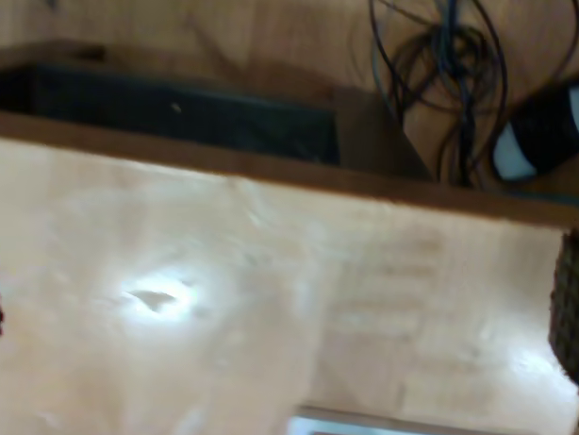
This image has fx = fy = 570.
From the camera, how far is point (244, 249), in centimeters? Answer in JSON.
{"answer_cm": 26.7}

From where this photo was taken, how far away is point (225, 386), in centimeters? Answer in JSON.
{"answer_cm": 29.2}

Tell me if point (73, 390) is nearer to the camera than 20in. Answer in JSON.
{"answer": true}

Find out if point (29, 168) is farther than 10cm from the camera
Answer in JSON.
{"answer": true}

